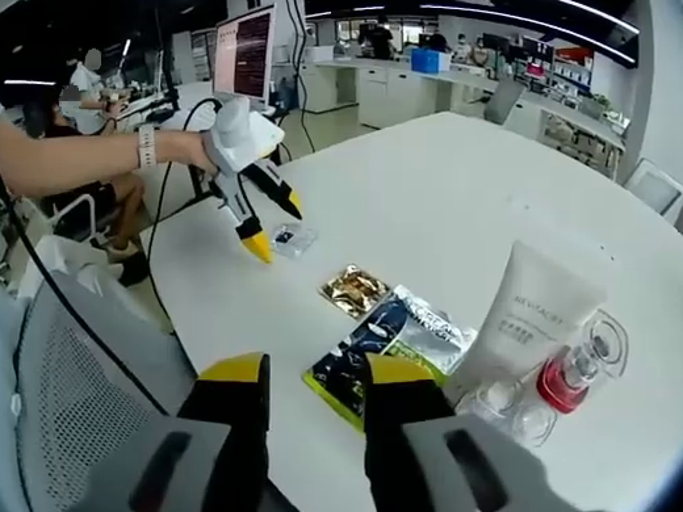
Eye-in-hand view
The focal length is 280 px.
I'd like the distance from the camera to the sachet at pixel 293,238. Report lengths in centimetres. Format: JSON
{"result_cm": 41.0}
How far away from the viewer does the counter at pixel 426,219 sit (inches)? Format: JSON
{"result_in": 17.2}
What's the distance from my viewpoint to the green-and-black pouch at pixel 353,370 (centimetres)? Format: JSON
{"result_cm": 25.7}
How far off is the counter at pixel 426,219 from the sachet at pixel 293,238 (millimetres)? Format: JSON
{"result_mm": 215}
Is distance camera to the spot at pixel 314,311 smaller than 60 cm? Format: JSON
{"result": true}
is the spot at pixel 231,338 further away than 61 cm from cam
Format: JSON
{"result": false}
